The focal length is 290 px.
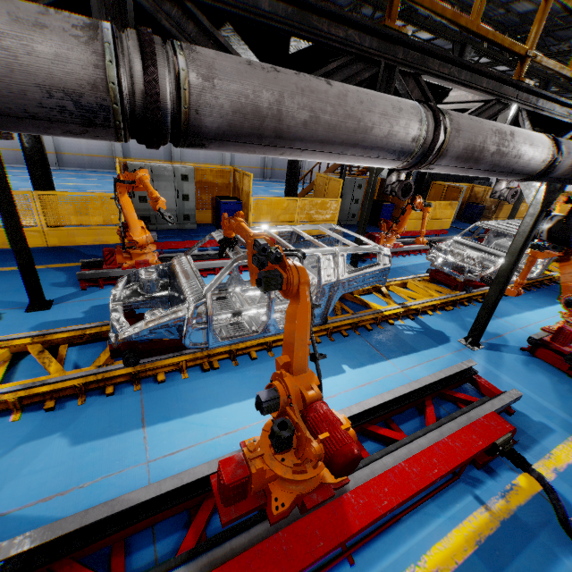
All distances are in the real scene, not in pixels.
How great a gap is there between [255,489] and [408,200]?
9017mm

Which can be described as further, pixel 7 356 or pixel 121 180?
pixel 121 180

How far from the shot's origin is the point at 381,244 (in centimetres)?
1028

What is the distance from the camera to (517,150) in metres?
2.76

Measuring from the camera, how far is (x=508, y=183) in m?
11.0

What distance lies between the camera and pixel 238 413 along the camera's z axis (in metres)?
3.87

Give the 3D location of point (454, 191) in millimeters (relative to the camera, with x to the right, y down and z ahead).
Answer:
(9236, -5169, 15680)

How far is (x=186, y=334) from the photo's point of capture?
3949mm

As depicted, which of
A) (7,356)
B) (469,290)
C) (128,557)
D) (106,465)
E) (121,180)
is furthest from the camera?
(469,290)

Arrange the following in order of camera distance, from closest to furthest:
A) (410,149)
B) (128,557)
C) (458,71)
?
(410,149)
(128,557)
(458,71)

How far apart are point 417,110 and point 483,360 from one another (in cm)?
520

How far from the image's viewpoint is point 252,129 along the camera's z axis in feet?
5.27

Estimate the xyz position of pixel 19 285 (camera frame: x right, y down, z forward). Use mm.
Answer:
(-5688, -10, 6098)

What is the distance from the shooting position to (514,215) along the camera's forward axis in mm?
11805

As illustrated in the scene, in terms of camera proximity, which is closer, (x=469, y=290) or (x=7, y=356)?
(x=7, y=356)

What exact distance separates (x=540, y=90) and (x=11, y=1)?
4753 mm

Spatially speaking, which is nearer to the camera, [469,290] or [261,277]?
[261,277]

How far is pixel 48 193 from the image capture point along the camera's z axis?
7555 mm

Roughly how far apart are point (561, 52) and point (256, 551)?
2010cm

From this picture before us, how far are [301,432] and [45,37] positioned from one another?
2827 millimetres

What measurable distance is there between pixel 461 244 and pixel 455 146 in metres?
7.19

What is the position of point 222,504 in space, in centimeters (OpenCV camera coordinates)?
(-57, 195, 255)

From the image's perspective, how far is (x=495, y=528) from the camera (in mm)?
2965
